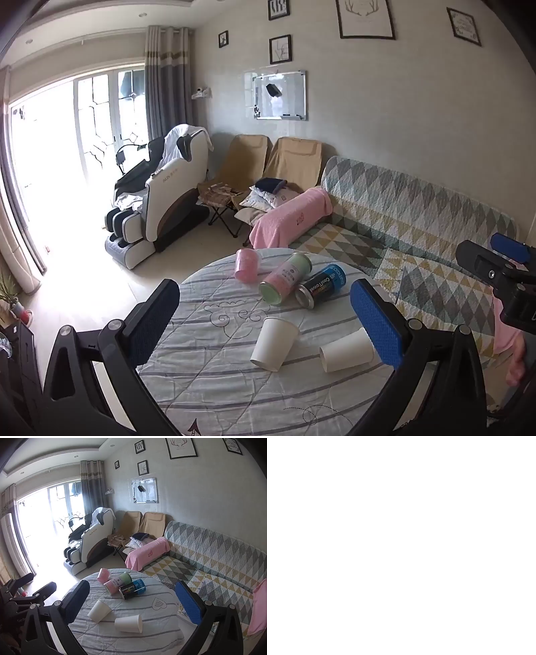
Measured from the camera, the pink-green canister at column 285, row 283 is 41.9 centimeters away.
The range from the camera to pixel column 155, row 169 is 198.6 centimeters.
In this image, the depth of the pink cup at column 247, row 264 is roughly 48.3 centimeters.
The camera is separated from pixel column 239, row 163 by 205.1 centimeters.
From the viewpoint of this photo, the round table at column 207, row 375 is 28.1 centimeters away.
